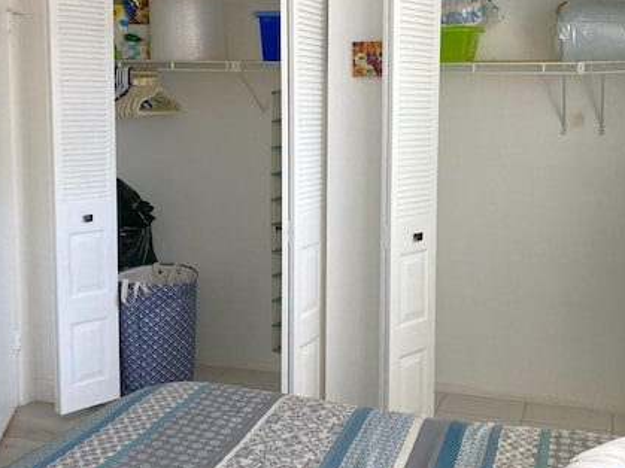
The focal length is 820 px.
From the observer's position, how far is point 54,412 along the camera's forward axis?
419cm

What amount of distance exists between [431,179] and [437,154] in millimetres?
404

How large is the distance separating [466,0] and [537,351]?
178cm

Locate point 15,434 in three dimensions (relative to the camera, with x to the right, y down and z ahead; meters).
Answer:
(-1.36, 0.92, 3.92)

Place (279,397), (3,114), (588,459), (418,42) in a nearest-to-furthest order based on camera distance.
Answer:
(588,459)
(279,397)
(418,42)
(3,114)

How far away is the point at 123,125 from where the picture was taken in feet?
15.8

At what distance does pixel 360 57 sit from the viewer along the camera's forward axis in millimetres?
3571

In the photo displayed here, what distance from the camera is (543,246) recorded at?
405 cm

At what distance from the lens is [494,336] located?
166 inches

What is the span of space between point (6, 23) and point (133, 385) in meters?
1.85

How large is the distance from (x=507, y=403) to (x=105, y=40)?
105 inches

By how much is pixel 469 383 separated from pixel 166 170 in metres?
2.07

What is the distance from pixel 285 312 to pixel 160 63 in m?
1.60

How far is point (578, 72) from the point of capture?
11.9ft

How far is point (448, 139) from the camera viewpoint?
4.14 meters

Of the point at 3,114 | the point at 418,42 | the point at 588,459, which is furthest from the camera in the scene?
the point at 3,114

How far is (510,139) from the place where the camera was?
13.2ft

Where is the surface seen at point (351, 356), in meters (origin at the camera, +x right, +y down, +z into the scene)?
(0.18, 0.56, 3.80)

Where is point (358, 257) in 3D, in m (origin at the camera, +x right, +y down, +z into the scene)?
(0.21, 0.10, 3.72)

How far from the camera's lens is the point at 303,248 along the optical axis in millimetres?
3580

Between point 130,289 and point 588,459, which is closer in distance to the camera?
point 588,459

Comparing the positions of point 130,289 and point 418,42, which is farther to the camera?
point 130,289

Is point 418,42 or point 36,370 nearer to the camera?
point 418,42
